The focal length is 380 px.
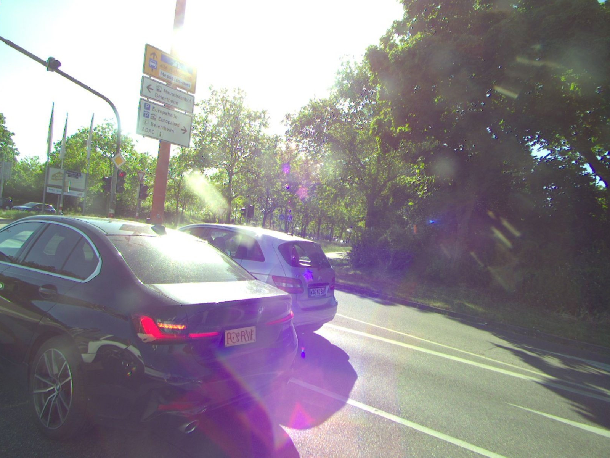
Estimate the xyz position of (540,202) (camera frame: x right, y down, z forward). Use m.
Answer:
(9.19, -0.98, 15.12)

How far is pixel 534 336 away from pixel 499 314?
54.9 inches

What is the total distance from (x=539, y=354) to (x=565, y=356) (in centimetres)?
71

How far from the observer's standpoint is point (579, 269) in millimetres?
11412

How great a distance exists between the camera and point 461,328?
355 inches

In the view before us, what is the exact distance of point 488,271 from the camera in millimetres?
13106

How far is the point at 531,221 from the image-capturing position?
1515cm

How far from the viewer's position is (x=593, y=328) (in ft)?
32.9

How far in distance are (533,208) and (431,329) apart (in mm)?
9807

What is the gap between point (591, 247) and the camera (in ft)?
41.8

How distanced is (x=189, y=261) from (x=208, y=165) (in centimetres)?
3104

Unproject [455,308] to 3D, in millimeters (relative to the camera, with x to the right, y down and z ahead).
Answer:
(4350, 2224, 11049)

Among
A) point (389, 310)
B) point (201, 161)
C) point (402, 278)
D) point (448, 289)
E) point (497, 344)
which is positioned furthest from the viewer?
point (201, 161)

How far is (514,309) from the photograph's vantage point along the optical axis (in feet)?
37.9

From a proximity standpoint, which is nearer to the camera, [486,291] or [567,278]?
[567,278]

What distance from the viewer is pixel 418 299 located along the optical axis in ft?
39.0

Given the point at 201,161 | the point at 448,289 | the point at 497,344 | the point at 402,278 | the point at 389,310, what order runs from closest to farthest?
the point at 497,344, the point at 389,310, the point at 448,289, the point at 402,278, the point at 201,161

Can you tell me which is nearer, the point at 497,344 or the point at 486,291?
the point at 497,344

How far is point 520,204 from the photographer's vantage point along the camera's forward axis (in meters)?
15.9

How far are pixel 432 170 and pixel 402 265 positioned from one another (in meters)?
4.57

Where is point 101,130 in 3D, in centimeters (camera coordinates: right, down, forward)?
(-2159, -1004, 3935)

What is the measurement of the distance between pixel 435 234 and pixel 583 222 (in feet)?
17.6

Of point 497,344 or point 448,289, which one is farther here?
point 448,289
